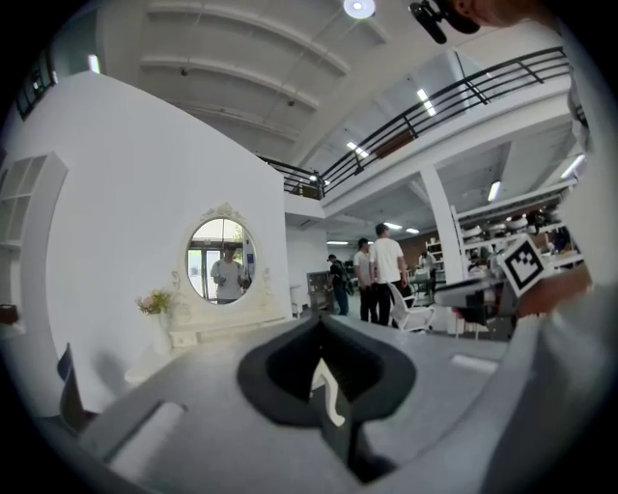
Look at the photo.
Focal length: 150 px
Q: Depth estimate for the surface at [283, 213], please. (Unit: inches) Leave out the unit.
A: 48.5
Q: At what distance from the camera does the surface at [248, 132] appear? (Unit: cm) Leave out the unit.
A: 381.9
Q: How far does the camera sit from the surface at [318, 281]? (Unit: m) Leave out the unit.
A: 4.417
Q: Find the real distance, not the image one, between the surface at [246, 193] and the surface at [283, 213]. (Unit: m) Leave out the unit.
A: 0.347
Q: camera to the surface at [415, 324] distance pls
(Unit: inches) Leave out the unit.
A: 50.4
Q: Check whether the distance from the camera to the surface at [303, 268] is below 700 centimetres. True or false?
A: true
